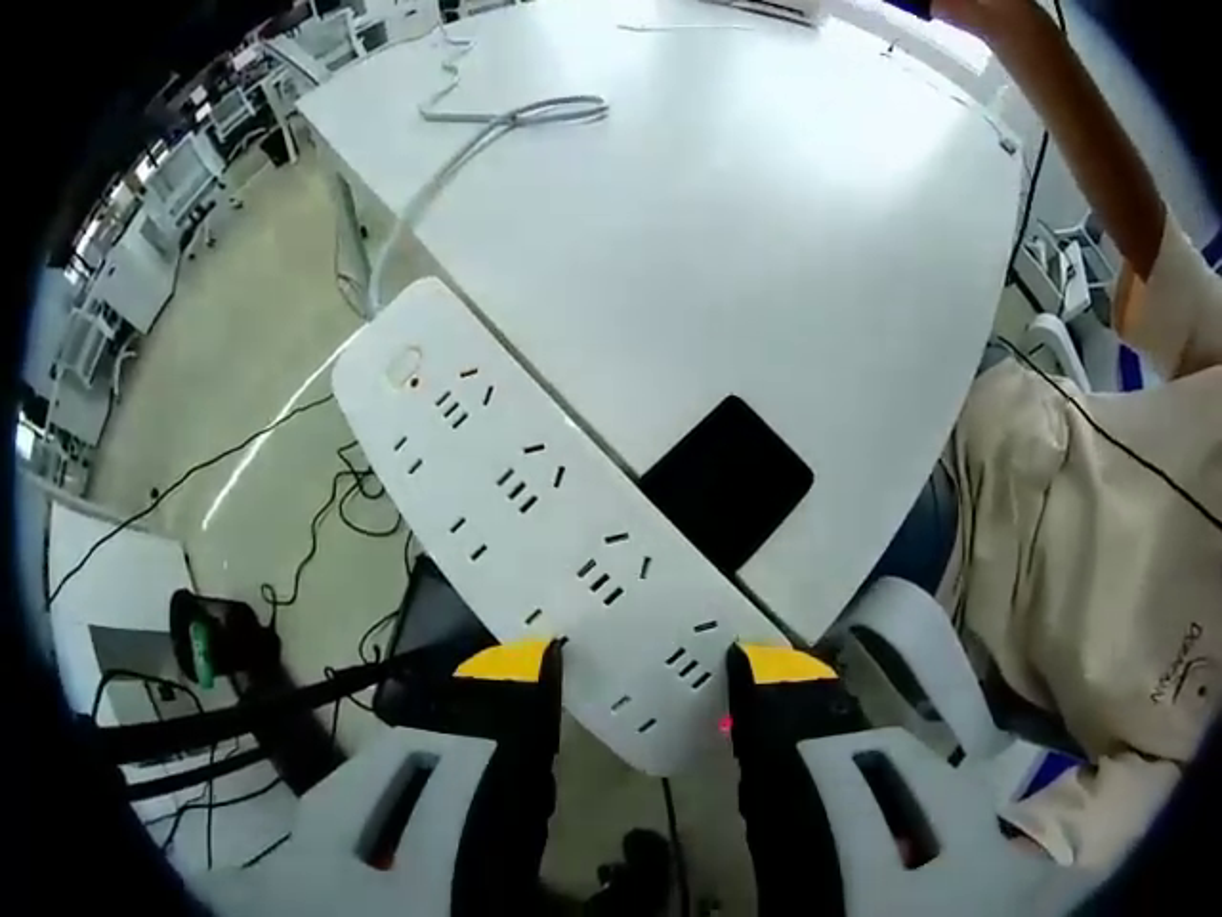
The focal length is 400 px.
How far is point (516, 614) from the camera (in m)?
0.125
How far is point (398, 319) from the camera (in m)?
0.149
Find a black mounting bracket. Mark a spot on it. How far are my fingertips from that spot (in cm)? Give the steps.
Where the fingertips would meet: at (630, 613), depth ≈ 12.4 cm
Black mounting bracket: at (726, 478), depth ≈ 15.0 cm
Forward = object depth - fingertip depth = 15.0 - 12.4 = 2.6 cm
Right of the fingertips ≈ 3.6 cm
Down from the fingertips ≈ -4.3 cm
Straight-line distance = sqrt(forward^2 + right^2 + down^2) = sqrt(2.6^2 + 3.6^2 + (-4.3)^2) = 6.2 cm
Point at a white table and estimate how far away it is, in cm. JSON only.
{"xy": [802, 230], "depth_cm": 19.3}
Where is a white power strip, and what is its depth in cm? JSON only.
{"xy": [535, 516], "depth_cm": 13.1}
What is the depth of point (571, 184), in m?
0.192
